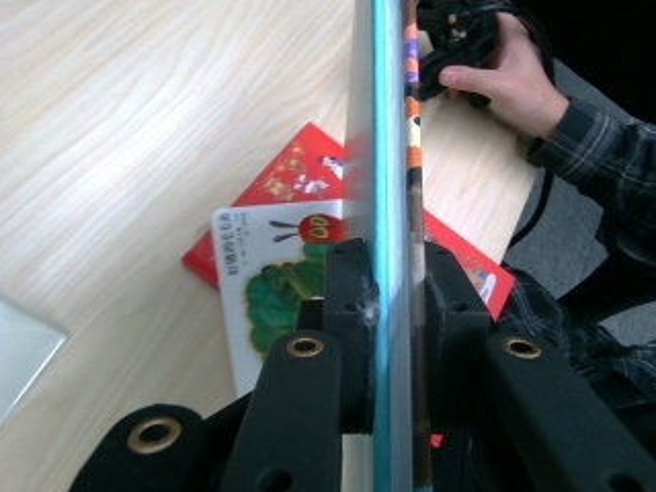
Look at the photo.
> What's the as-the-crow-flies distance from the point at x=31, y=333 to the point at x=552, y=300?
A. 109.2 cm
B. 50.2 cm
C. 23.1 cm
B
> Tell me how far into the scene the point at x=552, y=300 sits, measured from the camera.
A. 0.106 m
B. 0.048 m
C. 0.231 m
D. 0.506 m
D
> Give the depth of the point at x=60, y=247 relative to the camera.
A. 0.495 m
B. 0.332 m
B
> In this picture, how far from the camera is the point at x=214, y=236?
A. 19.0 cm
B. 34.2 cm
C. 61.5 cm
B
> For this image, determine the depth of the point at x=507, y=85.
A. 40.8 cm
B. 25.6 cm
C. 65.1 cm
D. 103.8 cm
A
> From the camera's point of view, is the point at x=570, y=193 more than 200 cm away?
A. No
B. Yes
A
